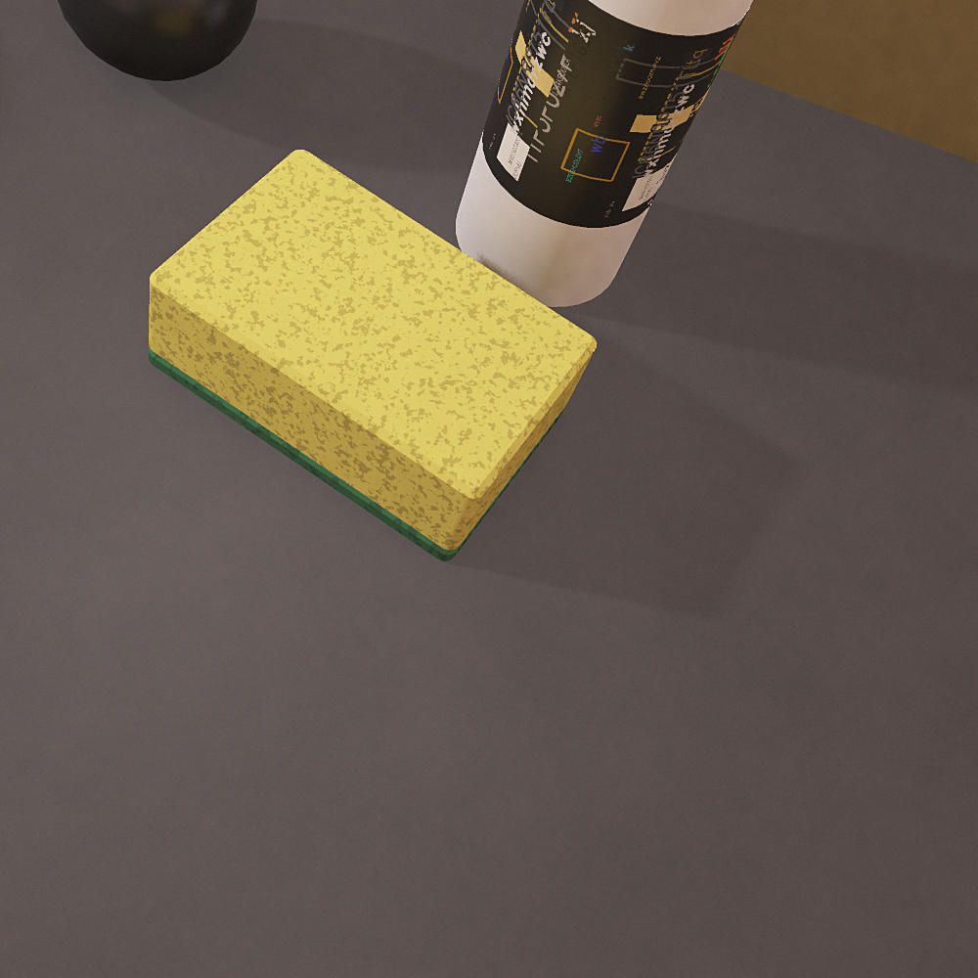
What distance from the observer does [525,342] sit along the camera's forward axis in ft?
1.181

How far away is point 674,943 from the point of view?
32.2 centimetres

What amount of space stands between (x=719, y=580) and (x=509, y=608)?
69 millimetres

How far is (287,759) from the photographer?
12.67 inches

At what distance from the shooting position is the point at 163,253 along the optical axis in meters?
0.395

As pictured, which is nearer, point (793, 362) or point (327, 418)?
point (327, 418)

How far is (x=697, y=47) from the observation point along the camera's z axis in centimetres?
33.4

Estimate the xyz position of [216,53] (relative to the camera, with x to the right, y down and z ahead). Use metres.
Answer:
(-0.090, -0.144, 0.409)

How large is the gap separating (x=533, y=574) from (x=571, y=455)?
1.82 inches

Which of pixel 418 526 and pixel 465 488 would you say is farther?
pixel 418 526

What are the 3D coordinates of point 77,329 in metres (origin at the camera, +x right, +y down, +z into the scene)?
(-0.124, -0.048, 0.373)

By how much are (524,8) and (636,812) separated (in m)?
0.228

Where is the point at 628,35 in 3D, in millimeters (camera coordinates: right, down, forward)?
(37, -120, 328)

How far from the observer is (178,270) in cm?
34.3

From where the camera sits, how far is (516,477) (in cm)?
38.4

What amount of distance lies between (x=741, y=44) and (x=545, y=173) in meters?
0.174

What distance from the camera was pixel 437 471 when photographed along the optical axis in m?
0.331

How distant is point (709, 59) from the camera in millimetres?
342

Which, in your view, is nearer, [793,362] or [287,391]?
[287,391]

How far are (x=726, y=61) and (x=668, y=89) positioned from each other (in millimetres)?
182

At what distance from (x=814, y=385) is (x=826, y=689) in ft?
0.377
